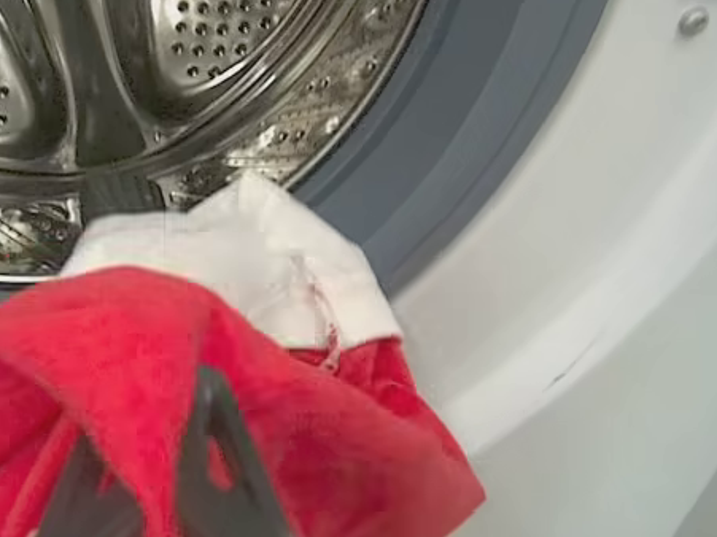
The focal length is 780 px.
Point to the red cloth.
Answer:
[59, 397]

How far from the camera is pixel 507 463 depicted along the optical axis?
1.114ft

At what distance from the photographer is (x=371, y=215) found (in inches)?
10.41

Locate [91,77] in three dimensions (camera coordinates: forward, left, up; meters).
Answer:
(0.500, 0.179, 0.131)

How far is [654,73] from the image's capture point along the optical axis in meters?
0.258

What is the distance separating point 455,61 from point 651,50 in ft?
0.184

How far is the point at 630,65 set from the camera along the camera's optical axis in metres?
0.253

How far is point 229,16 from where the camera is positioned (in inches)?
19.45

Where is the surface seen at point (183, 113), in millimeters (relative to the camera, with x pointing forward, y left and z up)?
(514, 117, 106)

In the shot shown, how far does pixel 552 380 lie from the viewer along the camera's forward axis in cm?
31.1

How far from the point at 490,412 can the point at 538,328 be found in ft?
0.123

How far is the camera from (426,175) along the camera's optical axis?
0.253m

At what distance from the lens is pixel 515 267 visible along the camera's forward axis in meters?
0.292
